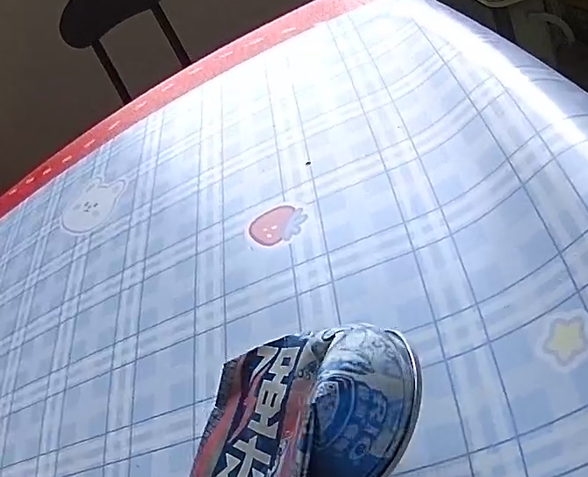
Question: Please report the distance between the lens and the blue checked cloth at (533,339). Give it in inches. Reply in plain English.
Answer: From where the picture was taken, the blue checked cloth at (533,339) is about 6.2 inches away.

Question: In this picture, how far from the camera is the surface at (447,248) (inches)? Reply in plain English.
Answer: The distance between the camera and the surface at (447,248) comes out to 7.9 inches.

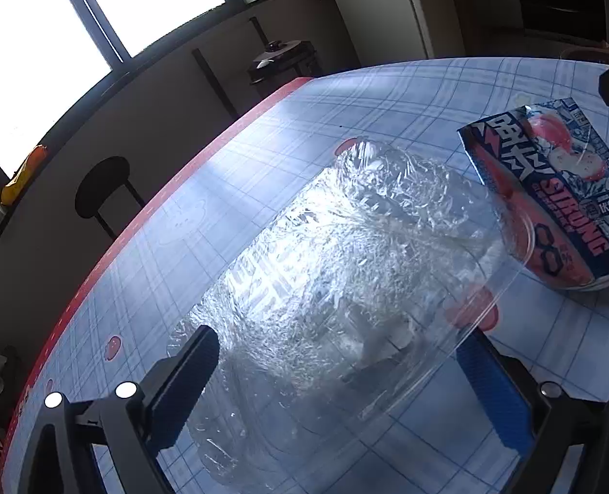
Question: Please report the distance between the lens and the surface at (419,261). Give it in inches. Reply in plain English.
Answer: From where the picture was taken, the surface at (419,261) is about 3.7 inches away.

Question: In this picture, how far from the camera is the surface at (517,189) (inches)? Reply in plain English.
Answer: The distance between the camera and the surface at (517,189) comes out to 4.4 inches.

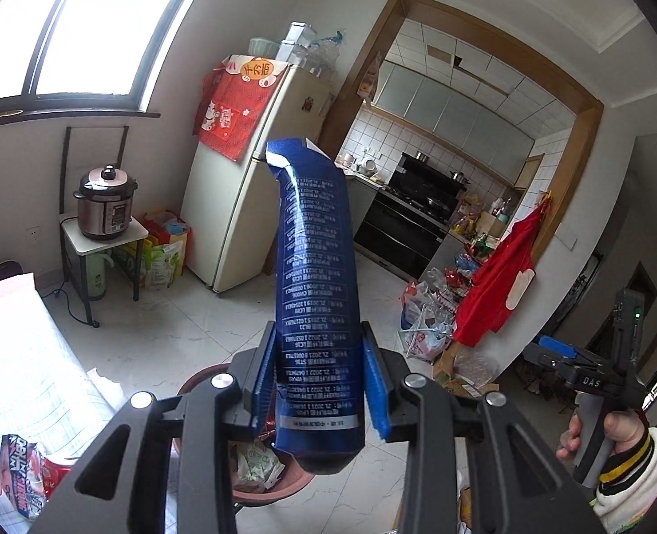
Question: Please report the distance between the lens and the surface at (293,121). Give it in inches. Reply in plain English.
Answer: From where the picture was taken, the surface at (293,121) is about 49.3 inches away.

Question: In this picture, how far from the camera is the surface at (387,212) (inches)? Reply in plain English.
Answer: The distance between the camera and the surface at (387,212) comes out to 118.4 inches.

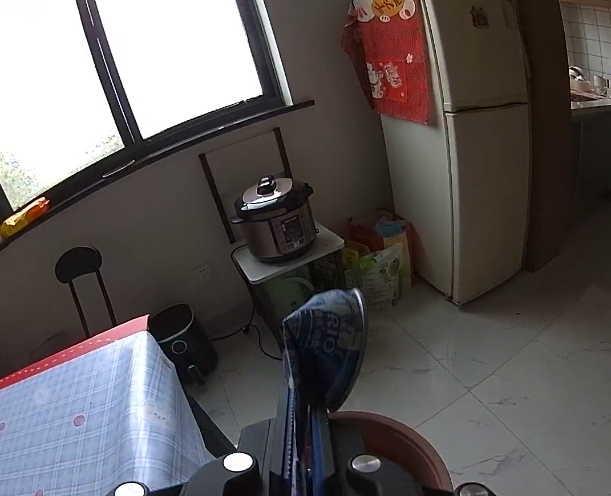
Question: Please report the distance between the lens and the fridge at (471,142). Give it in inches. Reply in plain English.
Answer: From where the picture was taken, the fridge at (471,142) is about 44.7 inches away.

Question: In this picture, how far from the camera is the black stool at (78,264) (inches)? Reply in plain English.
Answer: The distance between the camera and the black stool at (78,264) comes out to 44.9 inches.

